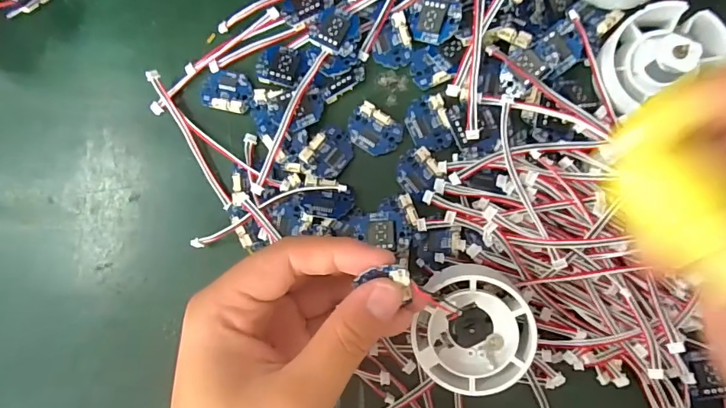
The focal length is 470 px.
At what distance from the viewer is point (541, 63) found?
234 millimetres

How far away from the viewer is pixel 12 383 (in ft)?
0.92

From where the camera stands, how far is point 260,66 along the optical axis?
258mm

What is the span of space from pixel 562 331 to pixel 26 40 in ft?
1.13

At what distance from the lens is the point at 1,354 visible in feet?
0.92

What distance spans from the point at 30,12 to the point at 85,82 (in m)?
0.05

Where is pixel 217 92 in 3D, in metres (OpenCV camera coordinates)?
(-0.081, -0.063, 0.262)

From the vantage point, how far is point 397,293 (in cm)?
17.9

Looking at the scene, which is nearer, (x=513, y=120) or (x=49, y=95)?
(x=513, y=120)

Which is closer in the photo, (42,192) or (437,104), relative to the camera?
(437,104)

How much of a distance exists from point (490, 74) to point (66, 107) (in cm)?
25.2

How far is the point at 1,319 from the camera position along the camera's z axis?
0.911 ft

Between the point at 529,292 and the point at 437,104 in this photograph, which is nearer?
the point at 529,292

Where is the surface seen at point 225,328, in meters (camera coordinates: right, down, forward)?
(-0.050, 0.045, 0.170)

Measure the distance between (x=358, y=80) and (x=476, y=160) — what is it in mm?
77

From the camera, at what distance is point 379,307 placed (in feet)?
0.58

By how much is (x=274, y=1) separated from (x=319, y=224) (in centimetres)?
12.7

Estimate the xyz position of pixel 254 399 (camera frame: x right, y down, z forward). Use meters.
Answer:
(-0.037, 0.067, 0.160)

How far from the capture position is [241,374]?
6.48 inches

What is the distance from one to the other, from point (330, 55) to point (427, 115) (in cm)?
6.2

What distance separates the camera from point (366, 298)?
176mm
